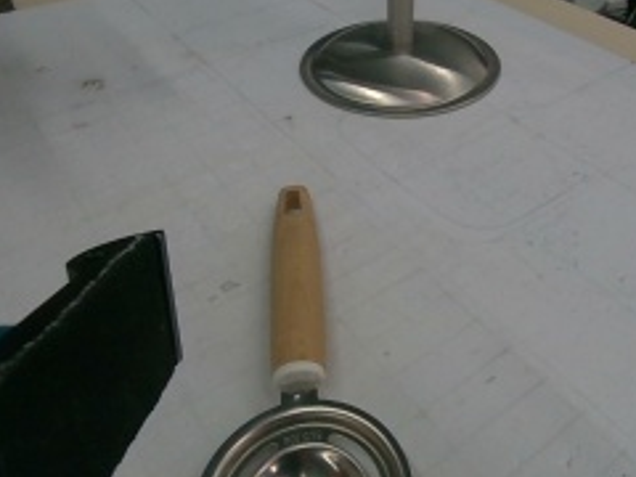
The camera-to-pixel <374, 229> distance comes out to 29.2 cm.
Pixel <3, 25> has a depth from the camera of 52.5 cm.
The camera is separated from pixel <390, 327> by 24.7 cm.
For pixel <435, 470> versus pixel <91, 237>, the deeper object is pixel <91, 237>.
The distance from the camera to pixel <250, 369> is 23.9 cm.
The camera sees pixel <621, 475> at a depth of 18.8 cm.
